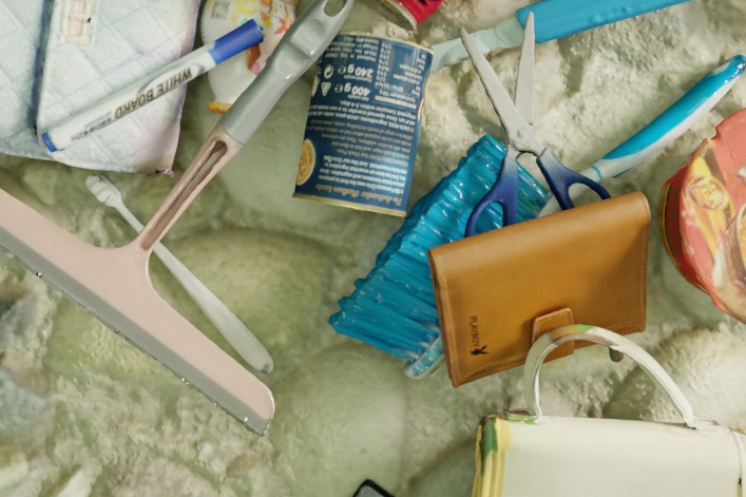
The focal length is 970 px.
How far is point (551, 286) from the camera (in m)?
0.57
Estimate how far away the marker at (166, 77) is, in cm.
59.1
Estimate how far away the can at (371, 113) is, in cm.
62.6
